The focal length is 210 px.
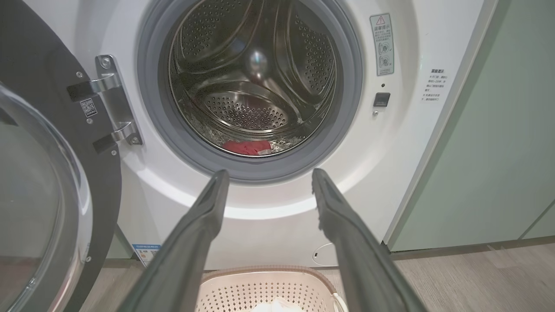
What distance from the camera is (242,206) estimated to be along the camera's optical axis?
0.45 m

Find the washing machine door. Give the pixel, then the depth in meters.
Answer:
[38, 56], 0.201 meters

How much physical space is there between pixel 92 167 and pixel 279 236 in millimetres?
369

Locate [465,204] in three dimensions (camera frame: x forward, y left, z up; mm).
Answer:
(467, -429, -122)

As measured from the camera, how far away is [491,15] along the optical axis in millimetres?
262

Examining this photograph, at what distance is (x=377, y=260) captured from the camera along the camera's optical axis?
6.2 cm

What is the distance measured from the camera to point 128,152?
1.193 feet

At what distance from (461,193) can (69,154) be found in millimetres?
646

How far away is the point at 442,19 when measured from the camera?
0.849 ft

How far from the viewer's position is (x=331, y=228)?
0.270 ft

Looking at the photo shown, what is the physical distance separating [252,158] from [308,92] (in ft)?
0.55

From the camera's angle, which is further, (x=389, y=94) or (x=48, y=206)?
(x=389, y=94)

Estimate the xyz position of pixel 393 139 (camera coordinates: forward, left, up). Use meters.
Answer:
(0.355, -0.196, 0.018)

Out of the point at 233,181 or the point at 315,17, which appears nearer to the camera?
the point at 315,17

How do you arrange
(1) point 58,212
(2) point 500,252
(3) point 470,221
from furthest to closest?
(2) point 500,252
(3) point 470,221
(1) point 58,212

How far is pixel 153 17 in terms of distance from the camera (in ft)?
0.86

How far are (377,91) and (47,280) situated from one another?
461 mm

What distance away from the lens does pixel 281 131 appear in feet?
1.33
